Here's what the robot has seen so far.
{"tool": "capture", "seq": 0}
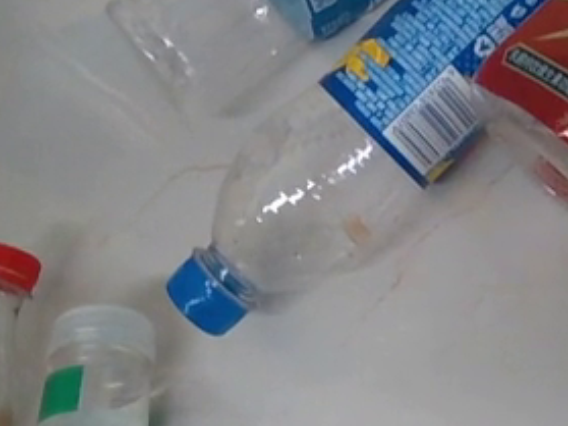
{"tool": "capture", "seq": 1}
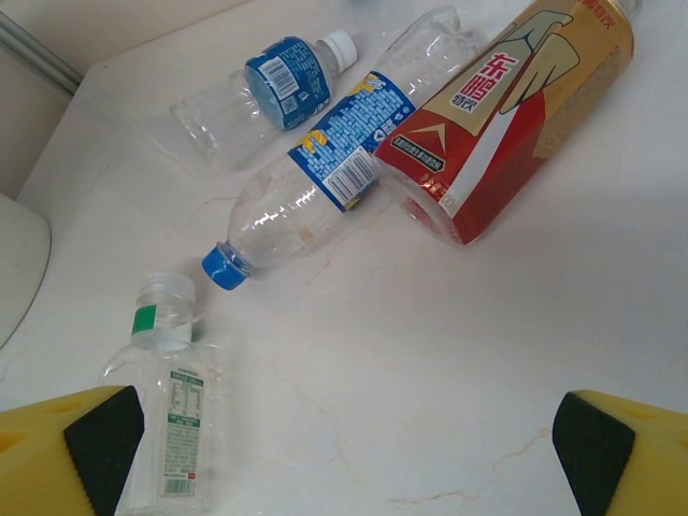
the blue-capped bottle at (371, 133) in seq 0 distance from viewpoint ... 270 mm
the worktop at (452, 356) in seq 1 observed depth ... 229 mm
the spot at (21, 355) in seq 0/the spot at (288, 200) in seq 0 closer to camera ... the spot at (288, 200) in seq 0
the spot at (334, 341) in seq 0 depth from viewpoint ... 304 mm
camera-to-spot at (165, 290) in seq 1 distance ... 302 mm
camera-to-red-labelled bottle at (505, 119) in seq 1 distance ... 205 mm
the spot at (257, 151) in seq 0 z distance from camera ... 292 mm
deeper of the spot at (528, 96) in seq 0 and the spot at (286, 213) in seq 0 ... the spot at (286, 213) in seq 0
